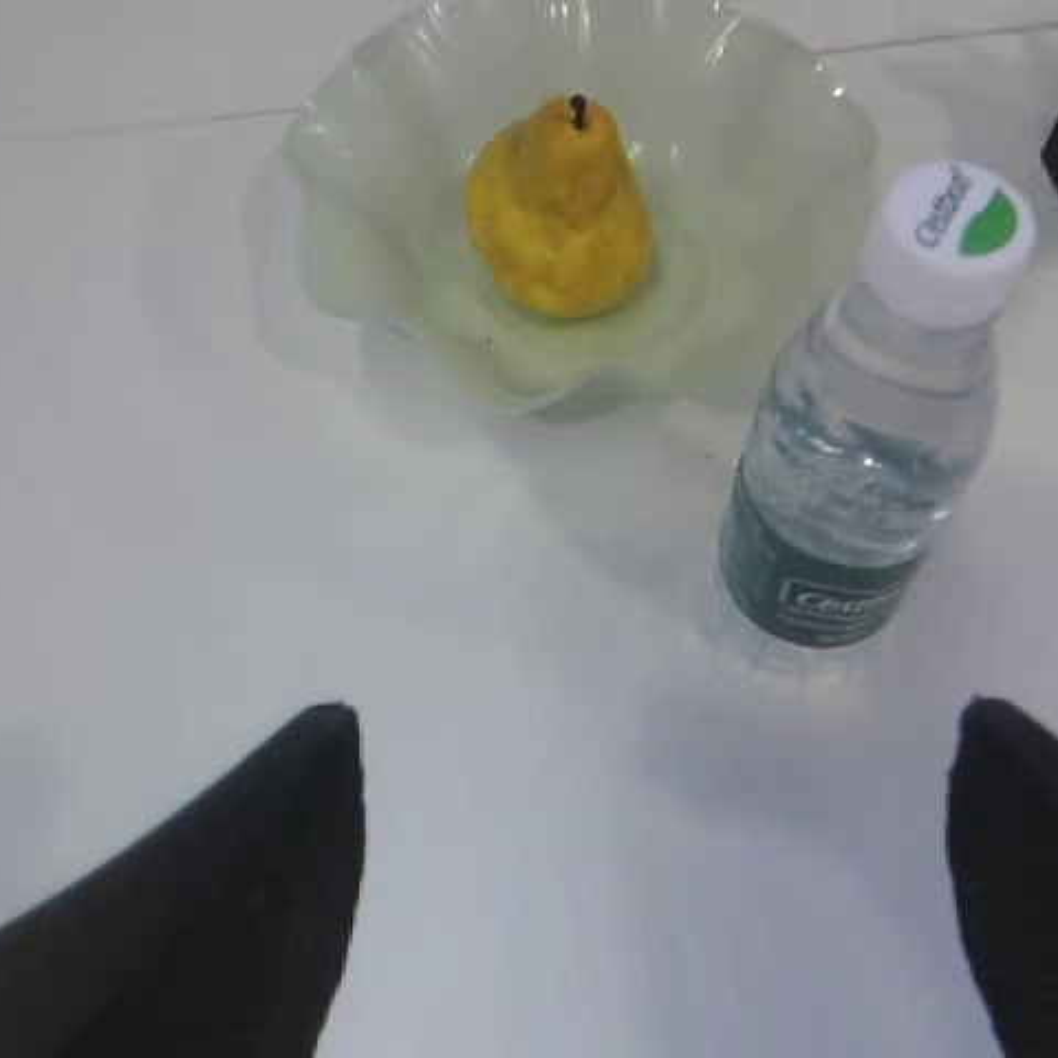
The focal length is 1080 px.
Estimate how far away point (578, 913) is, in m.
0.32
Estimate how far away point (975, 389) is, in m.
0.25
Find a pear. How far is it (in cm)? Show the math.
Pixel: (558, 206)
Endpoints: (520, 121), (596, 314)
Size in pixels = √((596 - 520)² + (314 - 121)²) = 207 px
Physical size ≈ 7.2 cm
Distance from the camera = focal length × physical size / size in pixels = 1080 × 7.2 / 207 = 37.6 cm
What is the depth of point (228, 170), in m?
0.46
